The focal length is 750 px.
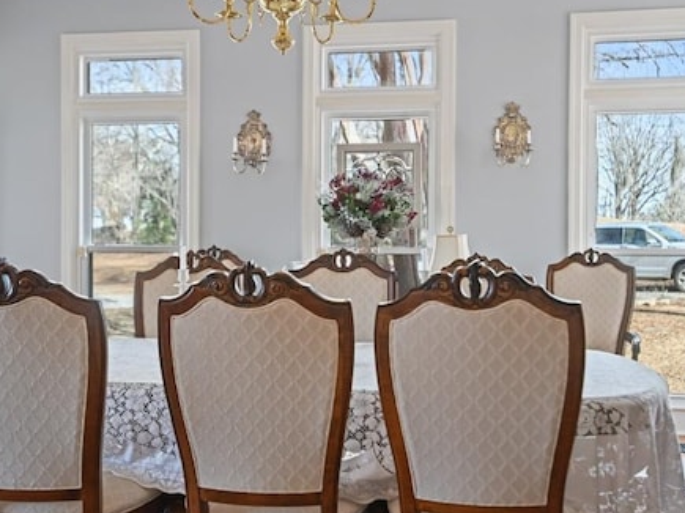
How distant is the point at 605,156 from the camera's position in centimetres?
446

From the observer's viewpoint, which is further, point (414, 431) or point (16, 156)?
point (16, 156)

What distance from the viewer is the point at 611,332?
139 inches

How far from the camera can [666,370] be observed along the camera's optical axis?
175 inches

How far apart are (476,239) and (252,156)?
1.47 meters

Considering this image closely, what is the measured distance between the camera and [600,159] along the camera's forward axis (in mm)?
4461

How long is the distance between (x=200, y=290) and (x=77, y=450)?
55 cm

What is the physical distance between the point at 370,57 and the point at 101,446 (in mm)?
3321

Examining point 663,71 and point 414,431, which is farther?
point 663,71

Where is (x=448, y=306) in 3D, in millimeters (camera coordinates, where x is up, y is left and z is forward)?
(-115, -244, 1740)

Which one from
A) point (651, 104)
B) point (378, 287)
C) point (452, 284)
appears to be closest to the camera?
point (452, 284)

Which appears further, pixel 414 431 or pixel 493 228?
pixel 493 228

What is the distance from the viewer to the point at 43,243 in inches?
197

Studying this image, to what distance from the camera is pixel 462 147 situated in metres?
4.52

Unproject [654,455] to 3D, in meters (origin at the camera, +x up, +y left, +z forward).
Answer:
(-0.52, -0.82, 1.97)

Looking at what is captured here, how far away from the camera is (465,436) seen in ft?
5.90

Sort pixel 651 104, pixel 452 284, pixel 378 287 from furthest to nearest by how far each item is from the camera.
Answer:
1. pixel 651 104
2. pixel 378 287
3. pixel 452 284

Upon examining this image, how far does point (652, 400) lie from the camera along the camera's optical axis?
2049mm

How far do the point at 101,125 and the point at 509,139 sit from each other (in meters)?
2.64

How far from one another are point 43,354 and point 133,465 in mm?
470

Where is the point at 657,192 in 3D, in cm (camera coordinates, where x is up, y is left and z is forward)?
(38, -186, 443)

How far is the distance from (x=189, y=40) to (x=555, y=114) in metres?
2.31

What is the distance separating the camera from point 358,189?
4001mm
